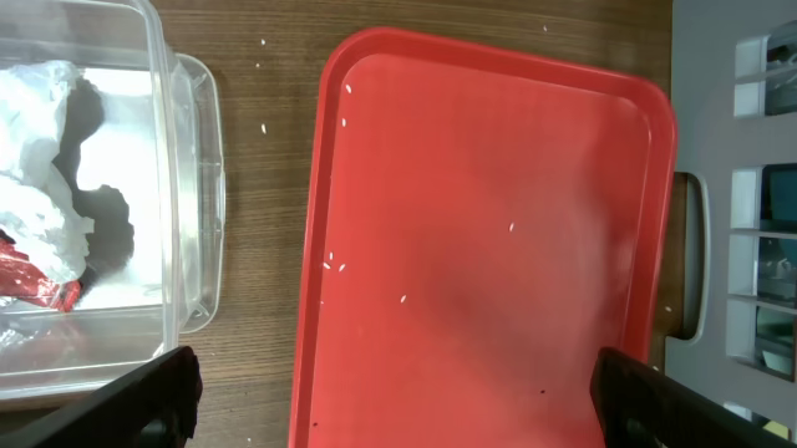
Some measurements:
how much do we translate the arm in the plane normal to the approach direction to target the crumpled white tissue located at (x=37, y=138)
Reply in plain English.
Adjust 20.8 cm to the left and 1.5 cm up.

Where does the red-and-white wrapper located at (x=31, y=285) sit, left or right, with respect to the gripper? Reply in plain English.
From what I can see, left.

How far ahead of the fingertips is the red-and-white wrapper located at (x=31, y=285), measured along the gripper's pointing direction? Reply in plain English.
About 13.5 cm, forward only.

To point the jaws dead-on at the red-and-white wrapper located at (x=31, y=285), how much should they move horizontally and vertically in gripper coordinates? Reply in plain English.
To line the gripper up with the red-and-white wrapper located at (x=31, y=285) in its own frame, it should move 22.8 cm to the left and 7.1 cm down.

